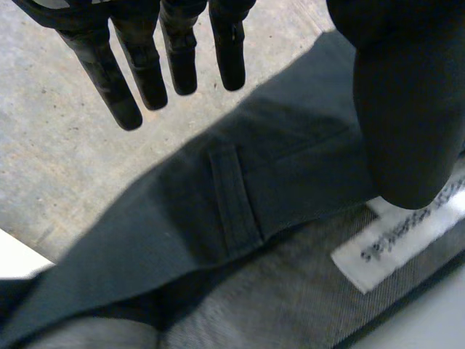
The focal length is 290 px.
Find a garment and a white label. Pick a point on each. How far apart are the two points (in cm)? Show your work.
Garment: pixel (272, 174), depth ≈ 12.0 cm
White label: pixel (393, 239), depth ≈ 10.0 cm
Gap in the image plane ≈ 4.6 cm
Depth gap = 12.0 − 10.0 = 2.0 cm
Straight-line distance = √(gap in the image plane² + depth gap²) = √(4.6² + 2.0²) = 5.0 cm
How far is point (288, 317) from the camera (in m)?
0.099
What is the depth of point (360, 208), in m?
0.109
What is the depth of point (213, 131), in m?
0.158
